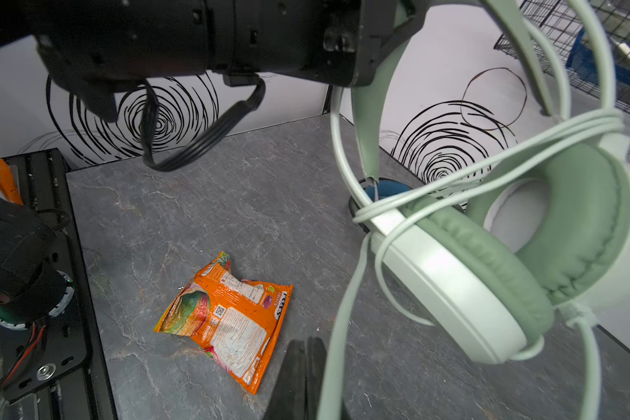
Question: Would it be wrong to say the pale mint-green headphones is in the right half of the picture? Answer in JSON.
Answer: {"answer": "no"}

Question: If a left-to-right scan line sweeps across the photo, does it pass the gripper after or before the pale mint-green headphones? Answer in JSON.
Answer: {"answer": "before"}

